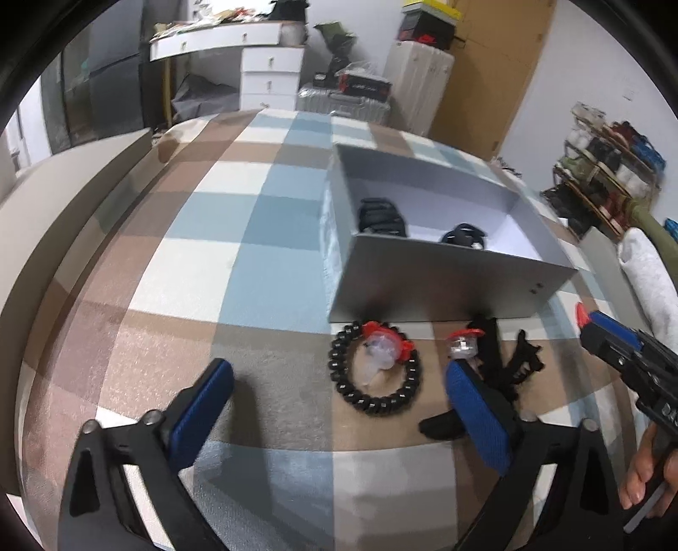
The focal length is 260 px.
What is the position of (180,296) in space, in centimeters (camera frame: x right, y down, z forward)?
(-9.6, 0.4, 13.7)

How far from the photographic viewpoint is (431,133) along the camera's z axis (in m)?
1.791

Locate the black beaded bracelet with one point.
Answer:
(376, 366)

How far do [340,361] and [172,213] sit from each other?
17.9 centimetres

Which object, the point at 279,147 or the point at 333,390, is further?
the point at 279,147

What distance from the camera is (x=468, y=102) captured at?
1.519m

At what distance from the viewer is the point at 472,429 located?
7.7cm

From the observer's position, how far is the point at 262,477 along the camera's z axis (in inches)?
3.57

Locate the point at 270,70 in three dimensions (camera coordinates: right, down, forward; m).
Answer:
(-0.382, -1.216, 1.026)

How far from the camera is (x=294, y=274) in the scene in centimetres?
16.4

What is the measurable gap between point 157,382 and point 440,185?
23.4cm

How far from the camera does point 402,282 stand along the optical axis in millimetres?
126

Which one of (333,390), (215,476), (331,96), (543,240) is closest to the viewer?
(215,476)

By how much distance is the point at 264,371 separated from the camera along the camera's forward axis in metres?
0.123

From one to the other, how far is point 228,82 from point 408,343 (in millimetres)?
2119

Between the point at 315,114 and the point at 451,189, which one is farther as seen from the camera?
the point at 315,114

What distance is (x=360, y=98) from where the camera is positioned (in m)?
1.029

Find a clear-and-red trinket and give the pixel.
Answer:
(383, 346)

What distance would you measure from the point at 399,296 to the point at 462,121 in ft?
7.597
